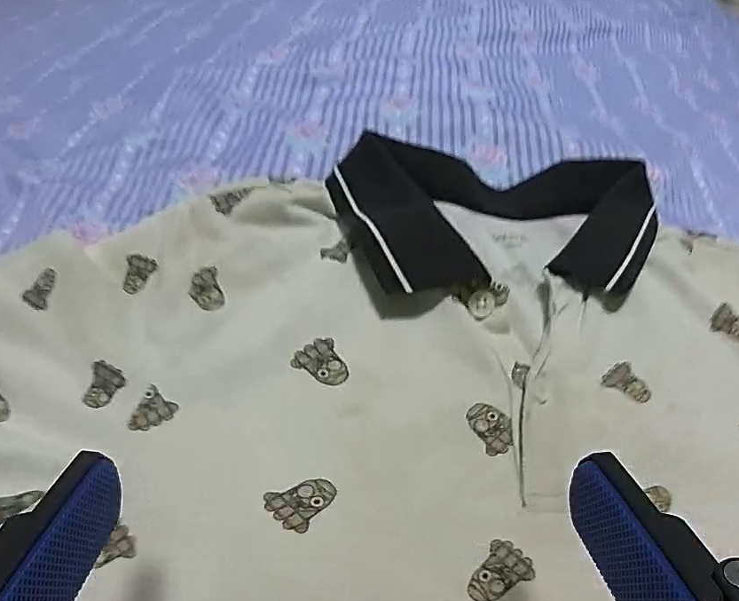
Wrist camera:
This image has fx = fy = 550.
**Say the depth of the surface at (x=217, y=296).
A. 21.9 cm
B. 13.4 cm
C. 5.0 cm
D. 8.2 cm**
A

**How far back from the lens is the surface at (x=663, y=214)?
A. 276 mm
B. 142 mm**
A

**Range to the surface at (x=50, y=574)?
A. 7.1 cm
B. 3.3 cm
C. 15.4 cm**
A

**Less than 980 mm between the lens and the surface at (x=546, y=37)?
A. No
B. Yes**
B

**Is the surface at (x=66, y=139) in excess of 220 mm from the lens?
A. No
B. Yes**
B

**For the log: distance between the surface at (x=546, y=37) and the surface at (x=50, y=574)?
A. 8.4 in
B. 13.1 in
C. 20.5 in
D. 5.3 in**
C

